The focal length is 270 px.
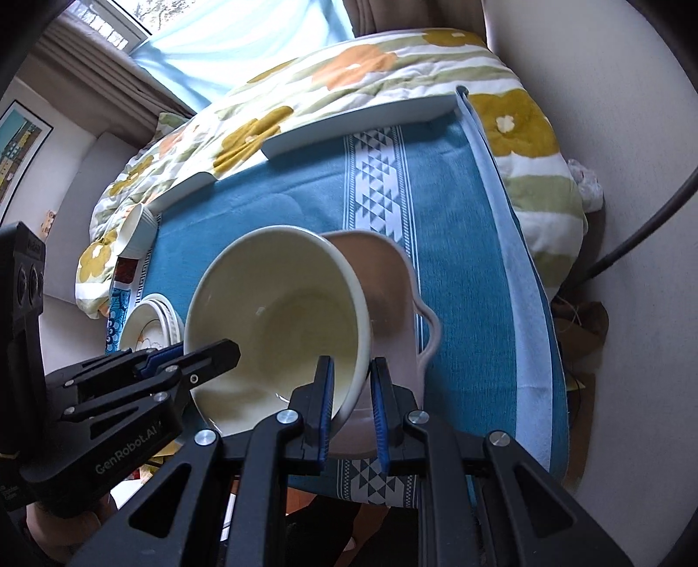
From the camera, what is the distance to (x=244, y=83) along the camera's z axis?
76.1 centimetres

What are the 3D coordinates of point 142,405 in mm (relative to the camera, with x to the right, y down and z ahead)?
(-75, 39, 70)

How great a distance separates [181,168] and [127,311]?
0.688 m

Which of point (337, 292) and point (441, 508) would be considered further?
point (337, 292)

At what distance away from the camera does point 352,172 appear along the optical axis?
0.254 metres

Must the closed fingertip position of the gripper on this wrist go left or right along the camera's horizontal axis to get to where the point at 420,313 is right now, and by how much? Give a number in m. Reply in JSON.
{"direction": "right", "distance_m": 0.035}

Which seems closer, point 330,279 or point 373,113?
point 330,279

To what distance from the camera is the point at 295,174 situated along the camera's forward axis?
0.924 feet

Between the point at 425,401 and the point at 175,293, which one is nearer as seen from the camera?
the point at 425,401

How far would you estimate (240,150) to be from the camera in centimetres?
63.4

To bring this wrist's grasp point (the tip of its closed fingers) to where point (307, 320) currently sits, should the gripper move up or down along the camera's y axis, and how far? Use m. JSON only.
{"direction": "up", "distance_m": 0.024}

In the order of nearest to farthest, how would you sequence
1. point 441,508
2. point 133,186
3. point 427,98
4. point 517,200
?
point 441,508 → point 427,98 → point 517,200 → point 133,186

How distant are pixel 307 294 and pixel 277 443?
0.310 feet

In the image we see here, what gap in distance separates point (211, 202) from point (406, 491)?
40.7 cm

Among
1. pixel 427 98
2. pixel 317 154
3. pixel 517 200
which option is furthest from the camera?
pixel 517 200

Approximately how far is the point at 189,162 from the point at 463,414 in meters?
1.048

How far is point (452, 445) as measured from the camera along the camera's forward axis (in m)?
0.063

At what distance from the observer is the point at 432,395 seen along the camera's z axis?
0.576ft

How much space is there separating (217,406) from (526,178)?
499 millimetres

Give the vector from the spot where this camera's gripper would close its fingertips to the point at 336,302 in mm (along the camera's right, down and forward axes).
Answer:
(-9, -34, 13)

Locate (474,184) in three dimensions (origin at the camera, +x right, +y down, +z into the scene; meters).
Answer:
(0.110, -0.101, 0.204)

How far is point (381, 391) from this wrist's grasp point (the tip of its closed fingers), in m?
0.042

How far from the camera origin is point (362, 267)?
16.5 centimetres

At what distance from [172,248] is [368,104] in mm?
532

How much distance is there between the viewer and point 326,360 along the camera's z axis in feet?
0.360

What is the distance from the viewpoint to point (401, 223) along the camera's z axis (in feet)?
0.723

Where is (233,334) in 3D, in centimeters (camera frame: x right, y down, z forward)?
(-6.7, 2.1, 14.4)
